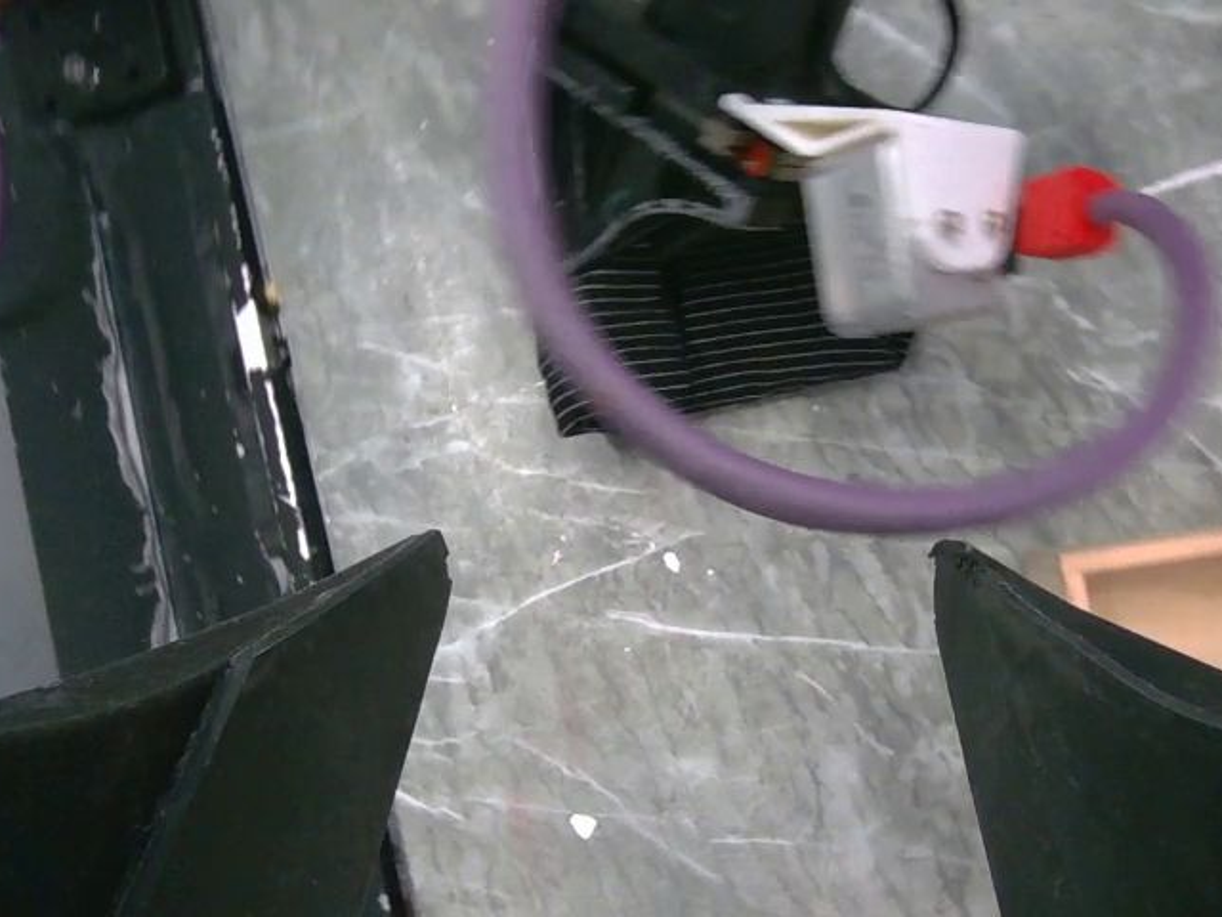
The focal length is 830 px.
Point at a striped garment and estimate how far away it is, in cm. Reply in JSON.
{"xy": [711, 344], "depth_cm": 31.4}
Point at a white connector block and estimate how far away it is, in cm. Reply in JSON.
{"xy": [902, 211], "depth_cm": 17.5}
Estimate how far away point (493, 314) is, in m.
0.343
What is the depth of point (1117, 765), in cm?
7.8
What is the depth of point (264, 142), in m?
0.362
